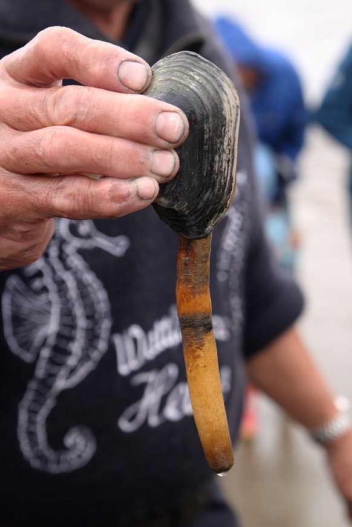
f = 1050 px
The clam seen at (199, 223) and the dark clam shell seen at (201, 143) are 4.1 cm apart.
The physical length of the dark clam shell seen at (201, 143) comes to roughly 9.3 cm.
